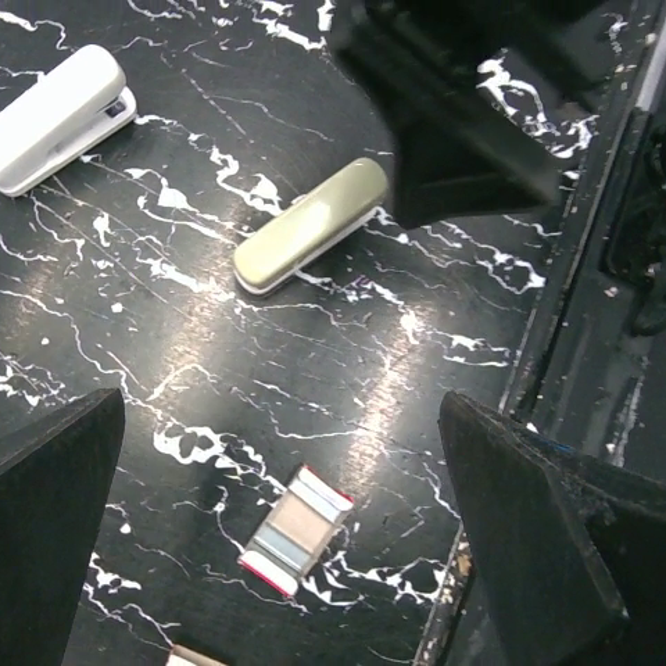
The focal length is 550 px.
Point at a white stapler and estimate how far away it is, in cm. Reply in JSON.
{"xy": [81, 103], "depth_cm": 31.4}
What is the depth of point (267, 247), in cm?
31.7
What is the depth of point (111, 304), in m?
0.346
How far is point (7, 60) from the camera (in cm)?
36.1
